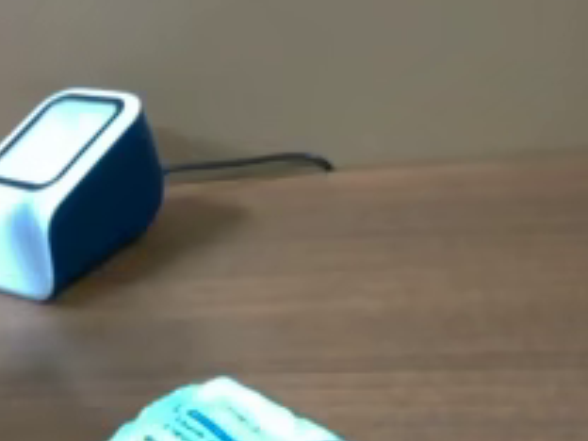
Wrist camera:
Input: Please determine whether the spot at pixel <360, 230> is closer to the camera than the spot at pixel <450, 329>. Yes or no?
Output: No
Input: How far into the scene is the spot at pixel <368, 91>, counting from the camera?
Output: About 24.1 in
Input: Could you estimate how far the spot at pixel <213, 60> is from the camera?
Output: About 24.6 in
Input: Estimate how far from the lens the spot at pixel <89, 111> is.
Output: About 23.0 in
